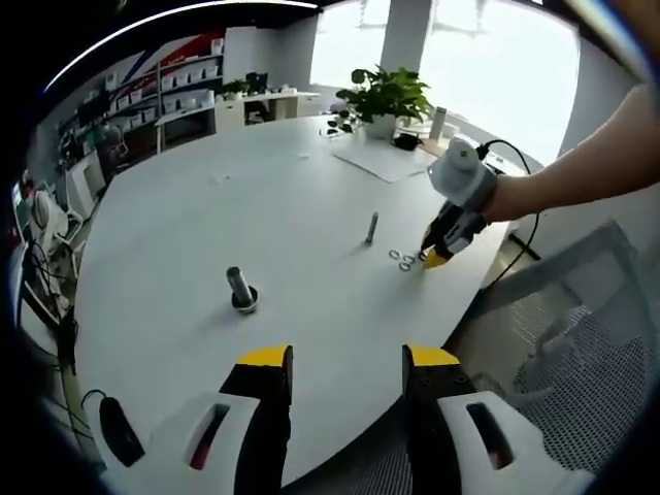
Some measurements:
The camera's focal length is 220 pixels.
Guess how far the spot at (185, 142) is from the lens. 317.8 cm.
Guess how far the spot at (298, 98) is from the lens. 265.4 cm.
Guess how far the spot at (501, 109) is from the lens. 150.3 cm.
Guess how far the spot at (406, 236) is from the lens. 39.7 cm.
Guess how far the spot at (245, 150) is from the lens. 65.1 cm.
Guess how far the spot at (312, 211) is from the lens. 41.9 cm.
Distance, the spot at (298, 98) to the spot at (242, 336)? 345.3 cm.
Find the distance between the spot at (242, 336) and the camera. 22.8 cm.
